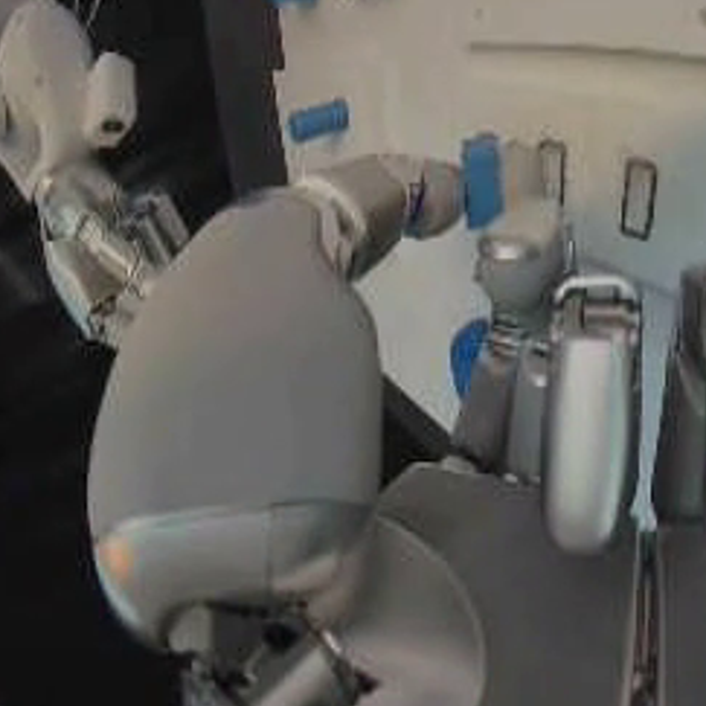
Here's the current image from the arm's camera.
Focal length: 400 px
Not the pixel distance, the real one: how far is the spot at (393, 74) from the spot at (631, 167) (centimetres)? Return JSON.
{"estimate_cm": 12.8}
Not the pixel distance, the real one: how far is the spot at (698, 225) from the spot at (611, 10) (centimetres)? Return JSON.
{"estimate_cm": 6.6}
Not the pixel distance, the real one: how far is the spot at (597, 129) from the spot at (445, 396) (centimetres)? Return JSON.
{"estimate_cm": 18.2}
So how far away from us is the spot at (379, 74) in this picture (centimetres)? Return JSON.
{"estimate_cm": 19.1}
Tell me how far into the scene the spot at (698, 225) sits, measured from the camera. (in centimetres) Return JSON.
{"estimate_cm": 9.5}
